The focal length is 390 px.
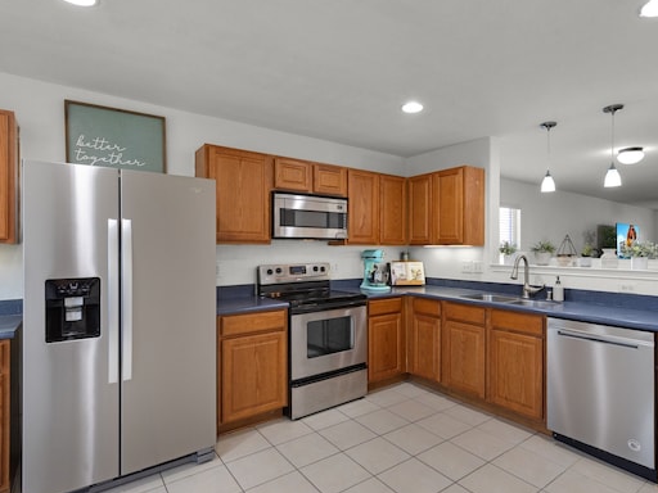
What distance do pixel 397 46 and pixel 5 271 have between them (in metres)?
2.82

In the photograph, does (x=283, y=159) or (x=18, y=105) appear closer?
(x=18, y=105)

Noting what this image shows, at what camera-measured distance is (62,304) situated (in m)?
2.19

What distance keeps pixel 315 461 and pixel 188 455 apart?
2.62 feet

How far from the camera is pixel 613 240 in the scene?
28.0 ft

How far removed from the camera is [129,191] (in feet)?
7.61

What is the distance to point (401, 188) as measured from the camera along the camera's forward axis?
4.36 meters

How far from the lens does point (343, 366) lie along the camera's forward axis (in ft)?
11.0

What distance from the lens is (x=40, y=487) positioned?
2122mm

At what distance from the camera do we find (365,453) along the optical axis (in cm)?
256

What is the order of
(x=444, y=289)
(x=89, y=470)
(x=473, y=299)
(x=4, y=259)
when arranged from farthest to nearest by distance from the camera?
(x=444, y=289), (x=473, y=299), (x=4, y=259), (x=89, y=470)

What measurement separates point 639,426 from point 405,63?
2.57 meters

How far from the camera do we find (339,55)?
2287 millimetres

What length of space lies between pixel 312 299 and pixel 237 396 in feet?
3.02

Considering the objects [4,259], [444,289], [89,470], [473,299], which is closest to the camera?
[89,470]

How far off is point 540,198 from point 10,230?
296 inches

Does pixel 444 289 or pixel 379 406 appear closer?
pixel 379 406

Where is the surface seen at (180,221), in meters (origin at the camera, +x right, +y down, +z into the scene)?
(-0.91, -0.15, 2.48)

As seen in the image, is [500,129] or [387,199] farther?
[387,199]

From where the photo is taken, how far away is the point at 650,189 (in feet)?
23.8

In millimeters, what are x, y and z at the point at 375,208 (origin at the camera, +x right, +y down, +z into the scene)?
(509, -403, 4112)

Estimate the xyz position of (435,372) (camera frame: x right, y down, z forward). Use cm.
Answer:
(99, 117, 353)

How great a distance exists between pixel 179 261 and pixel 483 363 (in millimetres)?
2421
